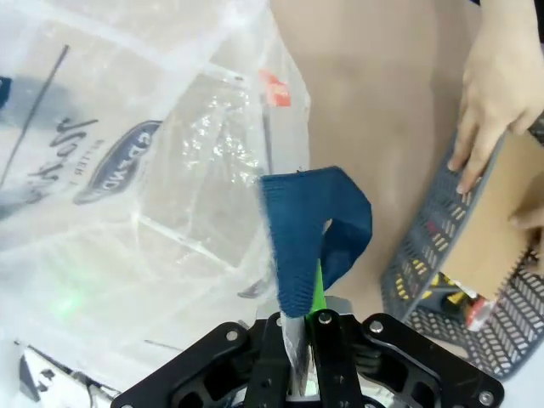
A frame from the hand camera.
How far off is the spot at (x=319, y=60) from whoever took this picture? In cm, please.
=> 32.3 cm
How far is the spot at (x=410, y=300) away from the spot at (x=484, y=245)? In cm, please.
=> 14.6 cm
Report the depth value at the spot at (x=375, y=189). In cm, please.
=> 35.8 cm
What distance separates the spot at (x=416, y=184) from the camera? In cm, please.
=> 34.7 cm
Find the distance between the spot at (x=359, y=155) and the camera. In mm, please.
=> 349 mm
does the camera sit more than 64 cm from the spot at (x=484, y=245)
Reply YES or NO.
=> NO
